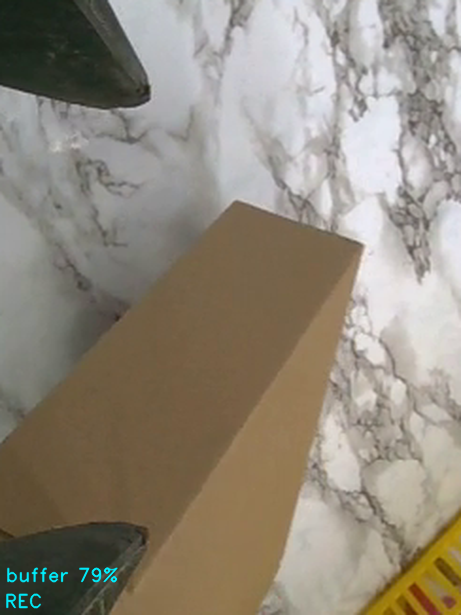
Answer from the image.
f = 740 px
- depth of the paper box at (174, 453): 22.0 cm
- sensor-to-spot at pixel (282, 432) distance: 28.6 cm
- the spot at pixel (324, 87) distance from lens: 41.3 cm
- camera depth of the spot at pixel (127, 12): 35.9 cm
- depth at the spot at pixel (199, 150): 39.9 cm
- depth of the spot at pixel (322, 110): 41.9 cm
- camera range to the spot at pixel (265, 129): 40.9 cm
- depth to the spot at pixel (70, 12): 10.9 cm
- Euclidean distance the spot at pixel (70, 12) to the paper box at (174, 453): 14.1 cm
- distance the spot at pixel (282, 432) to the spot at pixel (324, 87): 21.4 cm
